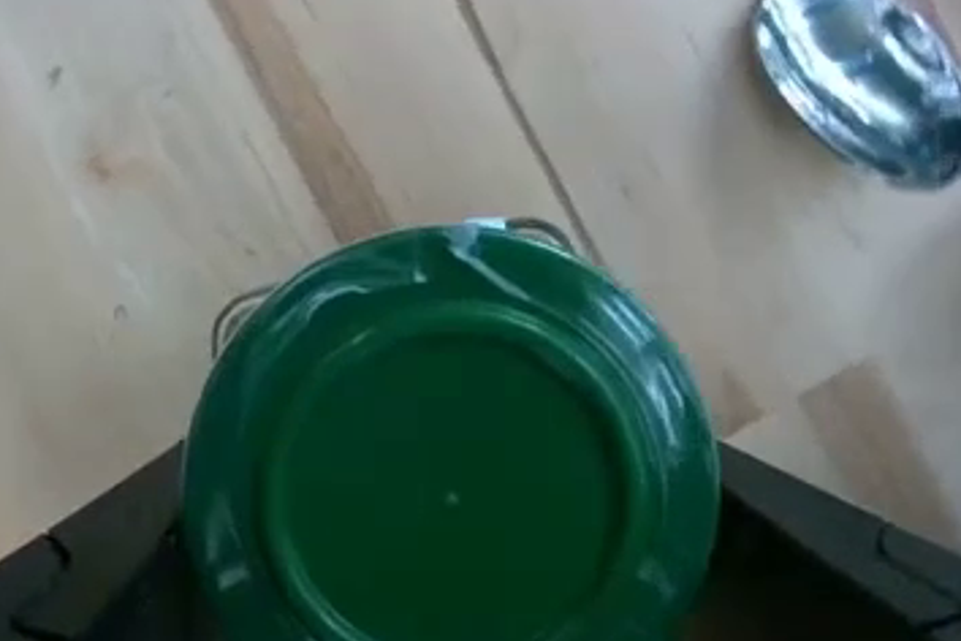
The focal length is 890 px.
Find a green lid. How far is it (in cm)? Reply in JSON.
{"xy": [454, 476], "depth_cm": 7.3}
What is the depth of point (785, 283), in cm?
18.1
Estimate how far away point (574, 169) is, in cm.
17.9
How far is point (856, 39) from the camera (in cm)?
16.7
